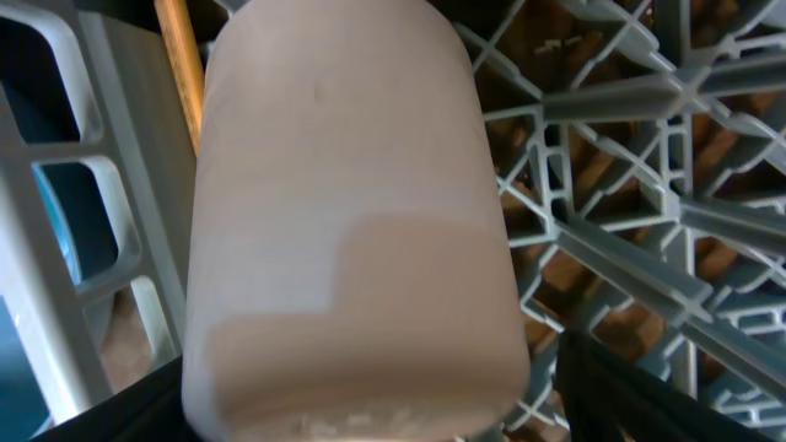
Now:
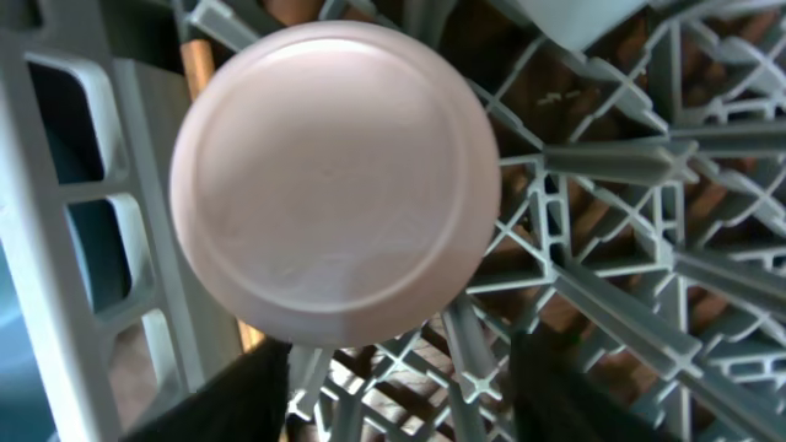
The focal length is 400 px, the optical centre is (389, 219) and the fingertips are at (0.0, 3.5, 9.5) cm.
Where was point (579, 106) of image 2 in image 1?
[580, 52]
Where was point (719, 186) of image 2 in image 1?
[729, 131]
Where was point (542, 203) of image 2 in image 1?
[542, 156]
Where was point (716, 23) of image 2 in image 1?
out of view
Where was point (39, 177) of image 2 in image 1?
[5, 136]
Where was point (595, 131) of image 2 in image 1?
[596, 77]
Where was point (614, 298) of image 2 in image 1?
[621, 250]
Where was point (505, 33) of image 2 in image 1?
out of view
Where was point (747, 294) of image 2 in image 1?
[758, 239]
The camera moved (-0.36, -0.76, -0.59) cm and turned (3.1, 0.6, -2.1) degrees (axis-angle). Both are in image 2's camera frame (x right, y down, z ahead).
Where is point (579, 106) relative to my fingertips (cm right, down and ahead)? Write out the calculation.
Match in image 1: (580, 52)
Lens distortion: small
Without the rotation = (580, 52) rotated by (-3.1, -0.6, 2.1) degrees = (577, 84)
Shift in y = 84 - 106 = -22 px
Pixels from centre = 84 - 219 = -135 px
Depth = (focal length × move down - pixels from centre × move ahead) / shift = (400 × (-0.76) - (-135) × (-0.59)) / (-22) = (-304 - 79.65) / (-22) = -383.65 / (-22) = 17.4 cm
Right of the camera = (x - centre x) × depth / focal length = (579 - 389) × 17.4 / 400 = 8.3 cm
Down from the camera = (y - centre y) × depth / focal length = (106 - 219) × 17.4 / 400 = -4.9 cm
From the fingertips = (right, down, depth) - fingertips = (8.3, -4.9, 17.4) - (0.0, 3.5, 9.5) = (8.3, -8.4, 7.9) cm
Between the fingers? no
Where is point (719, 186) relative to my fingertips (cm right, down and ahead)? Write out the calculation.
Match in image 1: (729, 131)
Lens distortion: small
Without the rotation = (729, 131) rotated by (-3.1, -0.6, 2.1) degrees = (721, 166)
Shift in y = 166 - 186 = -20 px
Pixels from centre = 166 - 219 = -53 px
Depth = (focal length × move down - pixels from centre × move ahead) / shift = (400 × (-0.76) - (-53) × (-0.59)) / (-20) = (-304 - 31.27) / (-20) = -335.27 / (-20) = 16.8 cm
Right of the camera = (x - centre x) × depth / focal length = (719 - 389) × 16.8 / 400 = 13.9 cm
Down from the camera = (y - centre y) × depth / focal length = (186 - 219) × 16.8 / 400 = -1.4 cm
From the fingertips = (right, down, depth) - fingertips = (13.9, -1.4, 16.8) - (0.0, 3.5, 9.5) = (13.9, -4.9, 7.3) cm
Between the fingers? no
